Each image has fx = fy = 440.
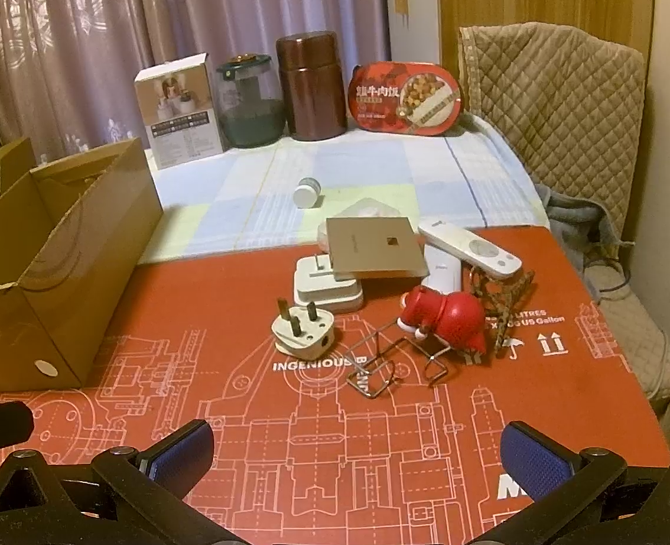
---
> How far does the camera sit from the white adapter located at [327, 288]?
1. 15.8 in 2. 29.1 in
1
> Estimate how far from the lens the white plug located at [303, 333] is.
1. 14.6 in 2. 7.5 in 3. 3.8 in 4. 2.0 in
1
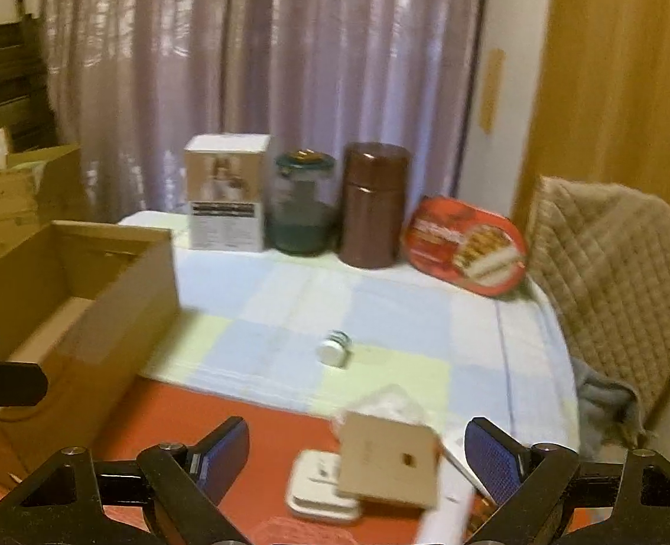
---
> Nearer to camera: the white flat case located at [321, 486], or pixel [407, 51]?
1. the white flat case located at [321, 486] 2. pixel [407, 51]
1
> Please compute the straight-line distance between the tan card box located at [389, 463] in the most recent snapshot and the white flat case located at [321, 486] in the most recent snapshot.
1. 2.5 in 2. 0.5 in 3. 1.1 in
1
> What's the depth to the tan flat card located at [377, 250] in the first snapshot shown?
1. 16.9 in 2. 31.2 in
1
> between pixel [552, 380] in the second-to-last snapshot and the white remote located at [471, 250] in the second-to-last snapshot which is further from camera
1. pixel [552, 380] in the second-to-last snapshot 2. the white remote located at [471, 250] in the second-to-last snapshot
2
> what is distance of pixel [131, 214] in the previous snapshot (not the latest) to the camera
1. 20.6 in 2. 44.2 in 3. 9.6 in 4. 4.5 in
1
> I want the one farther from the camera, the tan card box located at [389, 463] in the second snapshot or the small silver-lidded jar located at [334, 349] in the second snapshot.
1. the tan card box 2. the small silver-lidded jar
2
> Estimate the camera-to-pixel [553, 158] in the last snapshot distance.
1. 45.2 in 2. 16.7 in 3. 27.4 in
3
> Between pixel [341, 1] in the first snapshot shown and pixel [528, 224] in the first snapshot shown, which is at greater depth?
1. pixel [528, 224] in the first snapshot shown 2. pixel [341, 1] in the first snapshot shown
2
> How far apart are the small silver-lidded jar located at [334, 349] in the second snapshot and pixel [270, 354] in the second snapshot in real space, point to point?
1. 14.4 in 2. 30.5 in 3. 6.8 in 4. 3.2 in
4
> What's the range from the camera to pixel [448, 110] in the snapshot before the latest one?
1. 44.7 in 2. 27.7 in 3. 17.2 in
2
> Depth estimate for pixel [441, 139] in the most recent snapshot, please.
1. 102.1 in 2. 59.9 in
2
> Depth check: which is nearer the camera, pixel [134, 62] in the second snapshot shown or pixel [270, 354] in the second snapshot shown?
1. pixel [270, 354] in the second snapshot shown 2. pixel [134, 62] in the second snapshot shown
1
